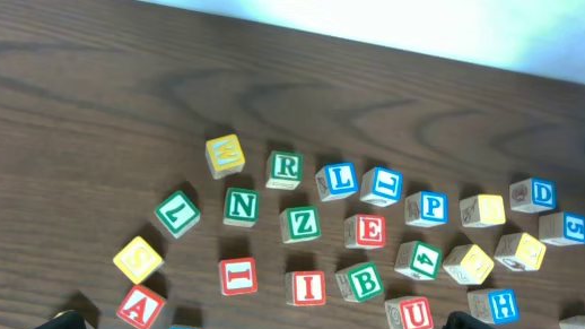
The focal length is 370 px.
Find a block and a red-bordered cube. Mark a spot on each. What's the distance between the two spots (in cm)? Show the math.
Block: pixel (533, 192), depth ~ 40.0 cm
Red-bordered cube: pixel (141, 305), depth ~ 30.5 cm
Gap in the image plane ~ 41.1 cm
Depth gap = 40.0 - 30.5 = 9.5 cm
Distance = sqrt(gap in the image plane**2 + depth gap**2) = sqrt(41.1**2 + 9.5**2) = 42.2 cm
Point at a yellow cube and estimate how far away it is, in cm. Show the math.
Pixel: (137, 260)
Edges: (125, 246), (150, 274)
Span in pixels = sqrt((150 - 125)**2 + (274 - 246)**2) = 38 px
Real span ~ 3.2 cm
Distance from the camera = focal length * real span / span in pixels = 370 * 3.2 / 38 = 31.2 cm
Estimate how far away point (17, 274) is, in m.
0.320
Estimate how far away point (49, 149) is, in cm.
34.8
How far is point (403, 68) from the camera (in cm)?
44.1
